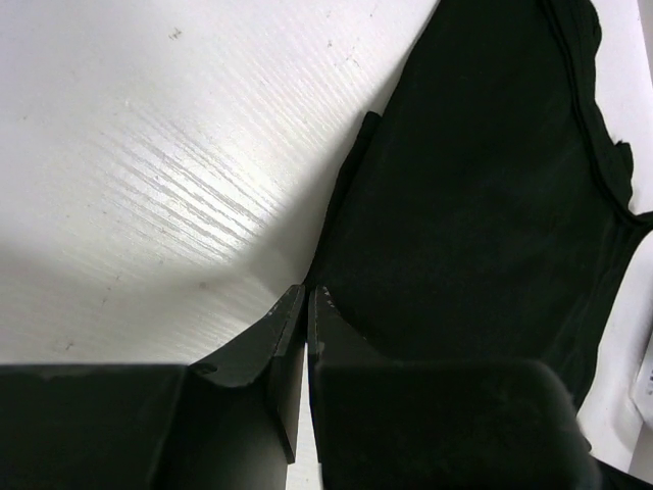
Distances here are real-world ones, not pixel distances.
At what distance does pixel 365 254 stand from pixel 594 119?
0.29 metres

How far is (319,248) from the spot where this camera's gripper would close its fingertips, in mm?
38

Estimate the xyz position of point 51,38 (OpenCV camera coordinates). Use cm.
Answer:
(-7.6, -6.0, 11.2)

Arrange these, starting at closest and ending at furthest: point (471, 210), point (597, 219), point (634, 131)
point (471, 210), point (597, 219), point (634, 131)

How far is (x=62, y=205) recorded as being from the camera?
11.9 centimetres

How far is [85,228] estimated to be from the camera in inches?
4.88

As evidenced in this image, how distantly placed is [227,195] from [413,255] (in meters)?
0.12

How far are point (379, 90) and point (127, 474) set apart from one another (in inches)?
7.59

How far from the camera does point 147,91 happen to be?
0.423 ft

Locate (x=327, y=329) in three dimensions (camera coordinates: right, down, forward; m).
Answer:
(0.002, 0.019, 0.097)

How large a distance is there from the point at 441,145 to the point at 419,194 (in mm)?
32

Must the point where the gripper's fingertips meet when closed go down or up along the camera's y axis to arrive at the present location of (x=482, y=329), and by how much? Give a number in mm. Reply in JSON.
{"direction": "down", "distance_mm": 38}

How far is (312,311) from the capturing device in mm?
112

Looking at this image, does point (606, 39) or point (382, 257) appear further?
point (606, 39)

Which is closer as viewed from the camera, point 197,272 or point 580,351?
point 197,272

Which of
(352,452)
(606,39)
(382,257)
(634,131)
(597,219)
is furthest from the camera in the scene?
(634,131)

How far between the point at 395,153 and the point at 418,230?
45mm

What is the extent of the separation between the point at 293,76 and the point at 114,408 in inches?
6.08

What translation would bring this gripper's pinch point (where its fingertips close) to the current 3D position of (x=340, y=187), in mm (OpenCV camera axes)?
(15, -46, 35)

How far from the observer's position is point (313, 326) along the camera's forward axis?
100mm

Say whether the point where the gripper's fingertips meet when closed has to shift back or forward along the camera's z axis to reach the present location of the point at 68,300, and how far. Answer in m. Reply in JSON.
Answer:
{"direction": "back", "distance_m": 0.026}

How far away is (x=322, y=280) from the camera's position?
183mm

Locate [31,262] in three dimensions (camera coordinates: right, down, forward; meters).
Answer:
(-0.085, 0.004, 0.116)

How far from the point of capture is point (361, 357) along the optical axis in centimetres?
8.0

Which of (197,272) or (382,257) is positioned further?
(382,257)

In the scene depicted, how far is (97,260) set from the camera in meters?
0.13

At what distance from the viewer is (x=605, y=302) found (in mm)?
436
